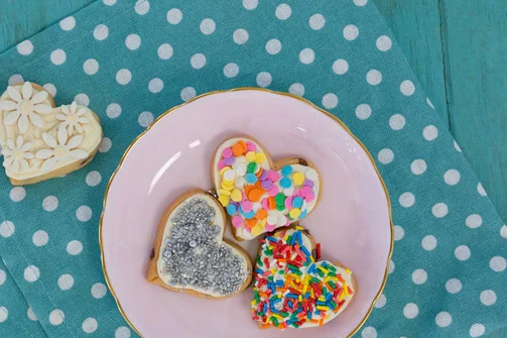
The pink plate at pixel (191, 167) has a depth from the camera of 594 millimeters.
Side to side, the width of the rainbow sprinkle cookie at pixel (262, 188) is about 65 millimeters.
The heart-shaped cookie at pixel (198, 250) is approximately 65 millimeters in width.
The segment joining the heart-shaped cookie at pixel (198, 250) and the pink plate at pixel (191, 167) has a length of 53 millimeters.
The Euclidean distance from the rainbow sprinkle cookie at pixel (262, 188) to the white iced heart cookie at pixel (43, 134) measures 136 millimeters.
